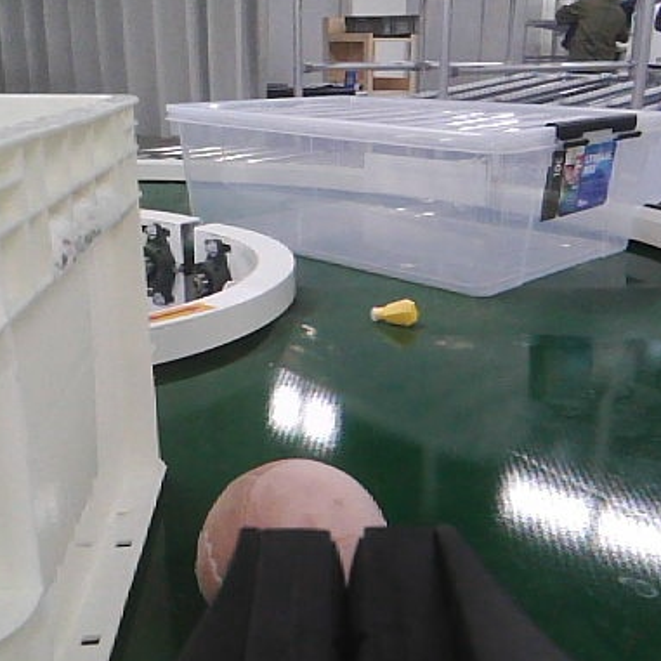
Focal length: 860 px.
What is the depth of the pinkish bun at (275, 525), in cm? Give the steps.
True span ≈ 7.6 cm
Edges: (198, 539), (379, 507)
Span in pixels = sqrt((379 - 198)^2 + (539 - 507)^2) = 184 px
Depth = focal length * true span / span in pixels = 860 * 7.6 / 184 = 35.5 cm
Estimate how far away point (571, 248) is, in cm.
102.8
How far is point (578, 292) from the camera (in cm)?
92.5
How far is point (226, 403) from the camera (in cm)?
64.5
